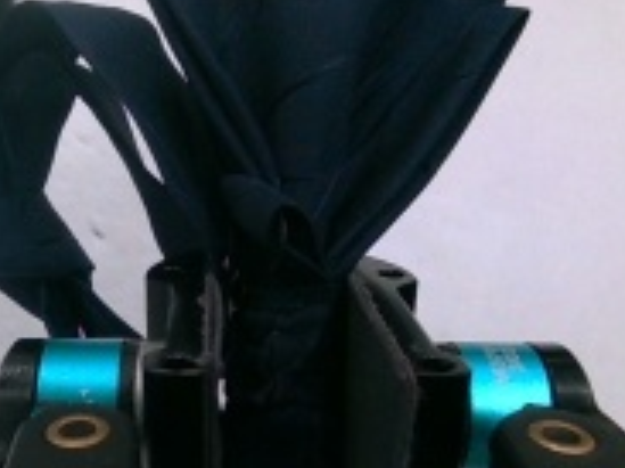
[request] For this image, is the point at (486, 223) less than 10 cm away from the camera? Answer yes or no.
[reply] no
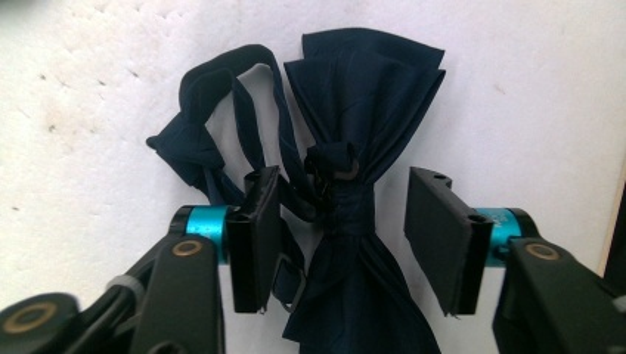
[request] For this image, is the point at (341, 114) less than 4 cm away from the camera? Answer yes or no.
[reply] no
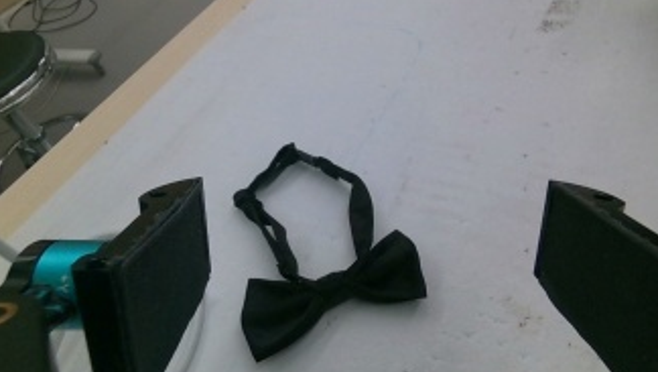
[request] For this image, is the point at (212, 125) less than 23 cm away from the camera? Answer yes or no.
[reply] no
